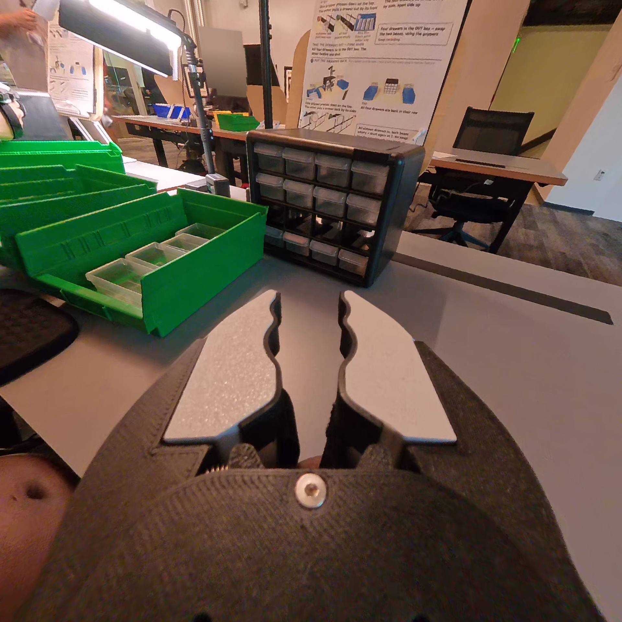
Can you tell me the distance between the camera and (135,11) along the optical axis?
2.123 feet

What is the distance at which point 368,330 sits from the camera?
9.9 centimetres

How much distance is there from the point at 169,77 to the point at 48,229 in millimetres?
691

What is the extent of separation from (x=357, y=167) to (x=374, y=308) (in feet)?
1.103

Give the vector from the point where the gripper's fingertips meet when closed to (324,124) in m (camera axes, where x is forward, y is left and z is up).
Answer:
(0.421, -0.029, 0.396)

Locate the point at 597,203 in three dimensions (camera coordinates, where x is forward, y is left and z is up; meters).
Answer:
(3.358, -3.687, 1.382)

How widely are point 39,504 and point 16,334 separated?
0.709 feet

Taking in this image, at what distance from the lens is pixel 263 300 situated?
0.383 ft

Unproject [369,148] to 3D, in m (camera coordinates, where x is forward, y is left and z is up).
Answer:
(0.365, -0.081, 0.228)

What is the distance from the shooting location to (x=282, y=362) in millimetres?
333

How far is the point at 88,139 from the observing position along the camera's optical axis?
106.3cm

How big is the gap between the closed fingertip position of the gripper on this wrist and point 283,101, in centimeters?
222.5

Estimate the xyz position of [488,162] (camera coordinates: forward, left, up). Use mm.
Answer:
(1538, -1043, 877)

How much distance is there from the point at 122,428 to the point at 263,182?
0.479m

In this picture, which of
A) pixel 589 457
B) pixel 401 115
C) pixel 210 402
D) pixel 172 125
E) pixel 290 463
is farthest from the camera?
pixel 172 125

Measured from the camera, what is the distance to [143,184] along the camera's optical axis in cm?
51.0

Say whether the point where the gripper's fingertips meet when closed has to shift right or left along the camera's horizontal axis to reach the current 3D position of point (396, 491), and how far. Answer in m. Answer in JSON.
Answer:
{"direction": "right", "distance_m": 0.017}

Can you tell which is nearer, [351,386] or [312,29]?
[351,386]

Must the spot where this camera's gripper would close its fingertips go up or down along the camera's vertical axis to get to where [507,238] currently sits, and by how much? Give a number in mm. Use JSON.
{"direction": "up", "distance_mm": 719}

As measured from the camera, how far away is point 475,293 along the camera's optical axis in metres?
0.494

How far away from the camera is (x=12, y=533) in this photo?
0.616ft

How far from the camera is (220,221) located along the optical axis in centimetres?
53.5

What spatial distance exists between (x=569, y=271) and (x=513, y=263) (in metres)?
2.290

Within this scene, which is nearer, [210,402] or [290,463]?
[210,402]

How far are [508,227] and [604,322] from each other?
163.5 cm

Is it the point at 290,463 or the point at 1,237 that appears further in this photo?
the point at 1,237

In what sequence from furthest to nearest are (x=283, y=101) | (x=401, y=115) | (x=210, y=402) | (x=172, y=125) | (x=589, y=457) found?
(x=172, y=125)
(x=283, y=101)
(x=401, y=115)
(x=589, y=457)
(x=210, y=402)
